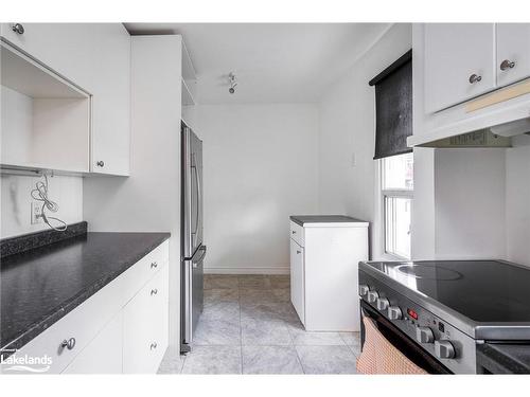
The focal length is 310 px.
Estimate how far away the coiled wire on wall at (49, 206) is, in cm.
174.0
